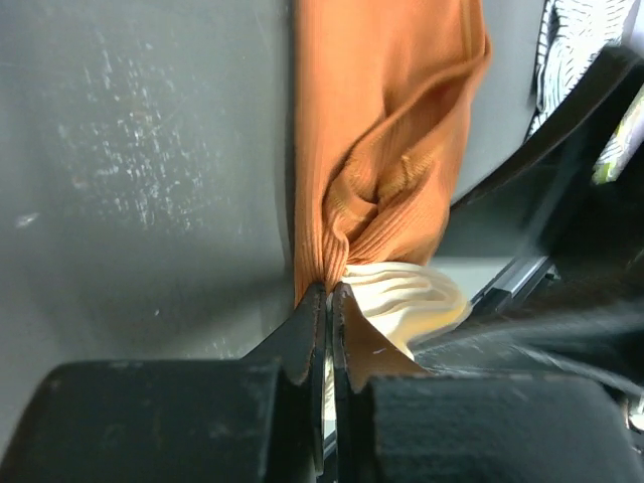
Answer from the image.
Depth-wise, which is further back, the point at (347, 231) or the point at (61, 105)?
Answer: The point at (347, 231) is the more distant one.
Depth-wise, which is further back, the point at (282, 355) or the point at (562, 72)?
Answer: The point at (562, 72) is the more distant one.
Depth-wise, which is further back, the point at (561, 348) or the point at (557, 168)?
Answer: The point at (557, 168) is the more distant one.
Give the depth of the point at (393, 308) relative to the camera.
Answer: About 154mm.
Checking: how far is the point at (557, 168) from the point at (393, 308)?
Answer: About 90mm, straight-line.
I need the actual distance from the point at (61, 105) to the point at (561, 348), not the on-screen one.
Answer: Just about 157mm.
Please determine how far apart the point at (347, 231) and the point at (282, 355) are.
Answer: About 70mm, straight-line.
